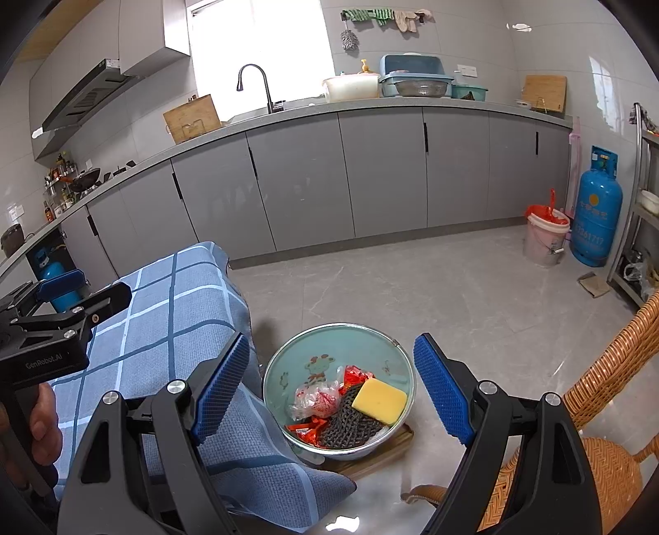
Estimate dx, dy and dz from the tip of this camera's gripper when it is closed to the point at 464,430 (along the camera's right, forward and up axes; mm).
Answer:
(42, -68, -15)

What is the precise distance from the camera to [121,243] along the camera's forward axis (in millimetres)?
1216

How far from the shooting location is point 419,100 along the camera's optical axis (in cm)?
92.6

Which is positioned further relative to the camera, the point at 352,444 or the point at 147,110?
the point at 147,110

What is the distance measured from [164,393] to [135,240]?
1.633m

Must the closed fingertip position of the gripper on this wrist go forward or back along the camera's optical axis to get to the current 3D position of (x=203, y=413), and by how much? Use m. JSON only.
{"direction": "back", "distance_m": 0.063}

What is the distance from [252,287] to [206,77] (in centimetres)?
147.3

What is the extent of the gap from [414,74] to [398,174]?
597 millimetres

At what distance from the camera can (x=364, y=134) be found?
1.032 meters

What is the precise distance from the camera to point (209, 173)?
1.077 meters

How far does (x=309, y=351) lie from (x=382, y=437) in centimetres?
20.7

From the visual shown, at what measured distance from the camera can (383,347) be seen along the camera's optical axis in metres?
0.395

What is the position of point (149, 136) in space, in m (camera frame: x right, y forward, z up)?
(-1.355, 1.352, 1.010)

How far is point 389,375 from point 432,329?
0.527m

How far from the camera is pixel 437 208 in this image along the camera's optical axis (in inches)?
49.29

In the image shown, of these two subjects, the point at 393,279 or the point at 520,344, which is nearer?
the point at 520,344

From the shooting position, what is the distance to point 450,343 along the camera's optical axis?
0.788 meters

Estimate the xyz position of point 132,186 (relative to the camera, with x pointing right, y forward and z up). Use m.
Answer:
(-1.104, 1.042, 0.469)

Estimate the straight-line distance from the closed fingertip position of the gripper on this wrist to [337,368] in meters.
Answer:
0.373

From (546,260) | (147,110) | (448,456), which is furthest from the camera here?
(147,110)

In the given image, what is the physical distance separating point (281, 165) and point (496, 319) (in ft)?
3.723

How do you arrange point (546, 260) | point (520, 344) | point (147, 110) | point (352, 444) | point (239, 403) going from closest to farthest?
point (239, 403) → point (352, 444) → point (520, 344) → point (546, 260) → point (147, 110)

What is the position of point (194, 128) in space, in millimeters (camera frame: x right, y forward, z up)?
(-862, 1267, 906)

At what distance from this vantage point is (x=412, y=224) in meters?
1.302

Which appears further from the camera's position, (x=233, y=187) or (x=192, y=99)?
(x=192, y=99)

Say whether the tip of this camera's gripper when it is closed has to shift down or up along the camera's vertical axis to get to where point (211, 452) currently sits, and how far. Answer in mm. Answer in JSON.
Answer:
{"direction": "down", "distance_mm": 127}

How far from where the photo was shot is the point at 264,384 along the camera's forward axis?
1.090 ft
